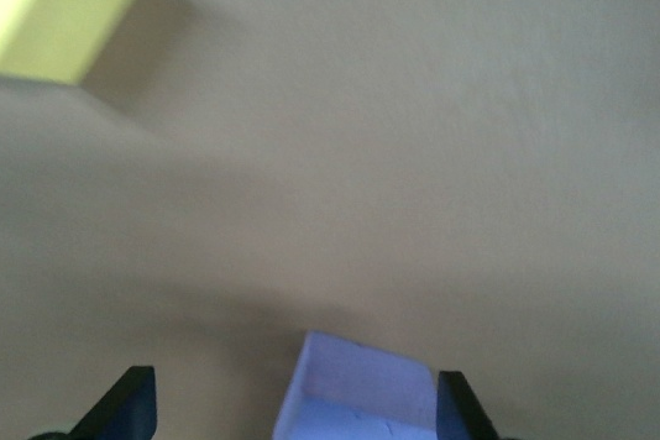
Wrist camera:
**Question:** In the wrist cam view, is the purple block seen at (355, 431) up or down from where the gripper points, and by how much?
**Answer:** Moving 23 millimetres down aligns it.

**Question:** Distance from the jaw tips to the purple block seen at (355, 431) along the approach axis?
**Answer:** 16 millimetres forward.

